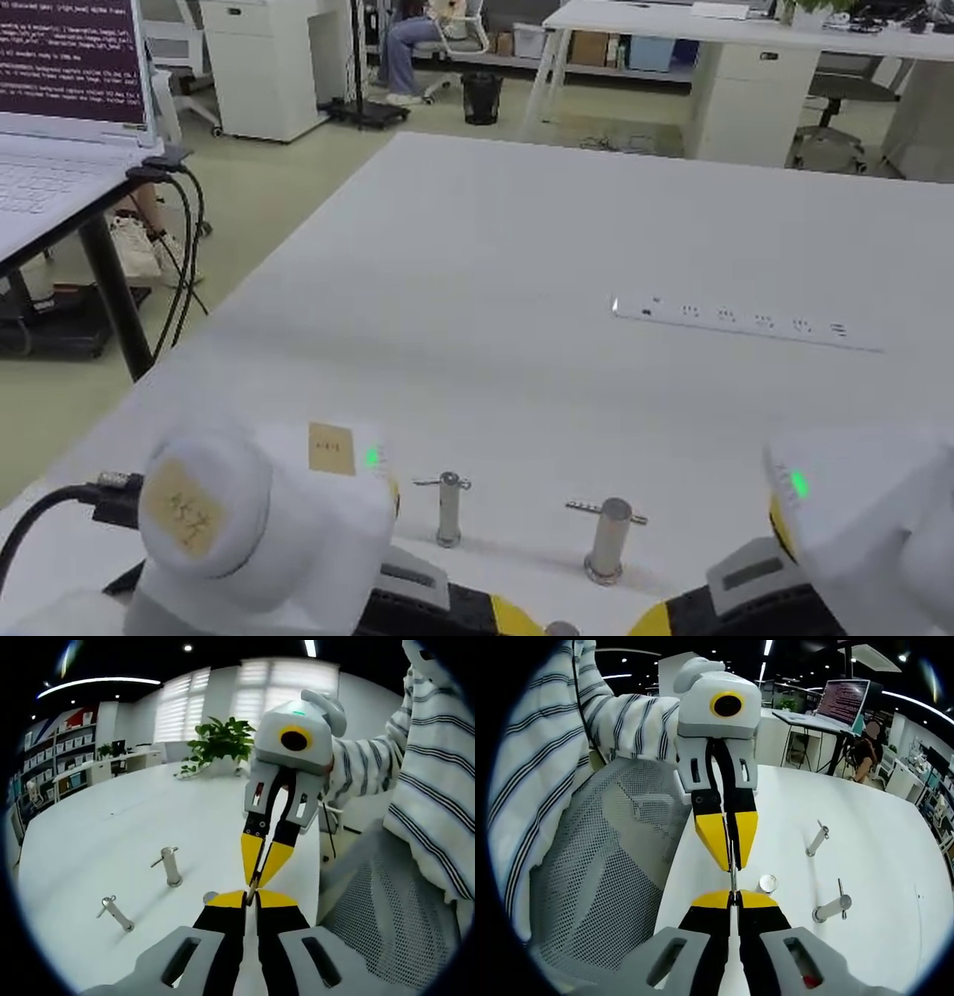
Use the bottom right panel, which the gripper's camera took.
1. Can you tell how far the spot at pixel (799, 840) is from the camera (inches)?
Around 10.5 in
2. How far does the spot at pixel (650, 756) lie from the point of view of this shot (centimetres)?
Around 22.0 cm
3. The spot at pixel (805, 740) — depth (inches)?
Around 72.9 in
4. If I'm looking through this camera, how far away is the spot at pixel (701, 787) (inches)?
Around 5.0 in
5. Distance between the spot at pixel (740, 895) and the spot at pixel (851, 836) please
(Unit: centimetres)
Around 31.7 cm
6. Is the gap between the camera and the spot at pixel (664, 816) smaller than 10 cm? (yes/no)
No
